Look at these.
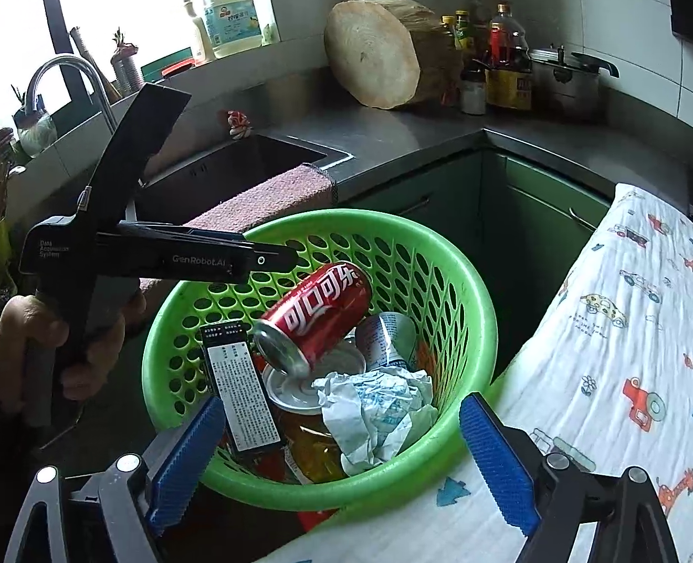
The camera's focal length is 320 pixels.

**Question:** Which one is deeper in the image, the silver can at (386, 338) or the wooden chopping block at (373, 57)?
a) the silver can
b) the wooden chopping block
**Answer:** b)

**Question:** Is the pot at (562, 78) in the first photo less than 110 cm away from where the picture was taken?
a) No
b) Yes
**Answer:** b)

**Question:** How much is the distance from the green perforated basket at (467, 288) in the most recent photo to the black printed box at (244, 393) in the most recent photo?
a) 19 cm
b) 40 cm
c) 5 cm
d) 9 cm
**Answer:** a)

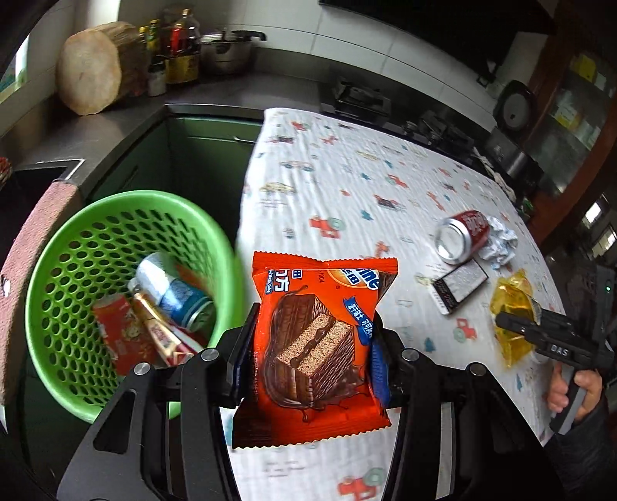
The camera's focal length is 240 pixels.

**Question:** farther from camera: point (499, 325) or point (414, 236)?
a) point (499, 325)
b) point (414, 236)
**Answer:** b)

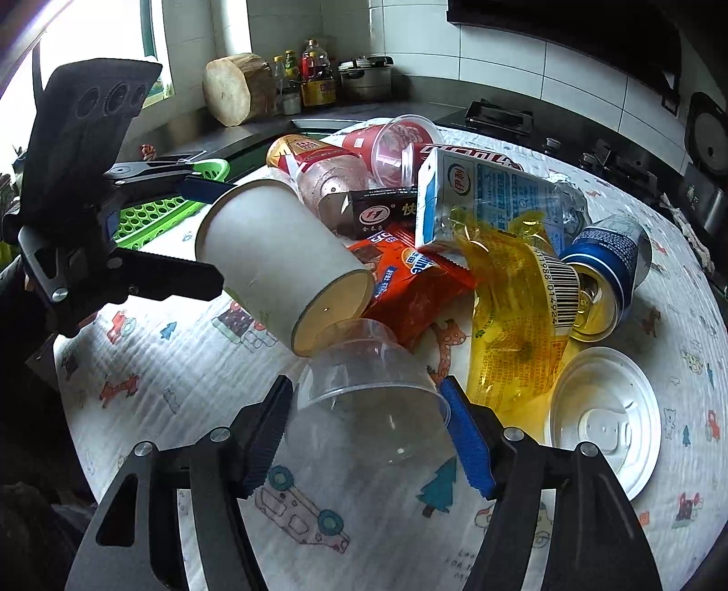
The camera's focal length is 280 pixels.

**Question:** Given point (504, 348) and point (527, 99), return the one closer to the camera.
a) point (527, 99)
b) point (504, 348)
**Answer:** b)

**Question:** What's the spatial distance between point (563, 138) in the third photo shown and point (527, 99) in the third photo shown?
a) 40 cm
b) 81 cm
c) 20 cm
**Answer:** c)

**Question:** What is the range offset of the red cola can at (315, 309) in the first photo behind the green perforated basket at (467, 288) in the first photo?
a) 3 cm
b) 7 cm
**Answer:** a)

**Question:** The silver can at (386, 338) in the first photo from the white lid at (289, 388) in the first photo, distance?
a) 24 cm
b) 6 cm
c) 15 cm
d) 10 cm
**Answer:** d)

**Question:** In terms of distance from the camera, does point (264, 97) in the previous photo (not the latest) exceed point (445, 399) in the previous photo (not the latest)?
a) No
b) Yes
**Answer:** b)

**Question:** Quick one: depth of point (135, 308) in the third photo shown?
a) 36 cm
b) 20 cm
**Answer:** b)

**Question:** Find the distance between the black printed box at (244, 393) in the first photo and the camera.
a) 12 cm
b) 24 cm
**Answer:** b)

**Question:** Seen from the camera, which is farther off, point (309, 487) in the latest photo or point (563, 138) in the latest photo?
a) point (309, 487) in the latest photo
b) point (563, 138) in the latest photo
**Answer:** b)

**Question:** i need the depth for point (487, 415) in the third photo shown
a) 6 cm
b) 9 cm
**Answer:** b)

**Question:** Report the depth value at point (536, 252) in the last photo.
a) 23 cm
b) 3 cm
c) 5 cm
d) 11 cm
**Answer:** d)

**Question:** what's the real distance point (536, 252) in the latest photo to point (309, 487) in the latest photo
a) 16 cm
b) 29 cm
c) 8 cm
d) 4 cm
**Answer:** a)

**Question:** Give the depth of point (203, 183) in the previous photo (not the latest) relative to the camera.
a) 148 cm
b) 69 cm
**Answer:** b)

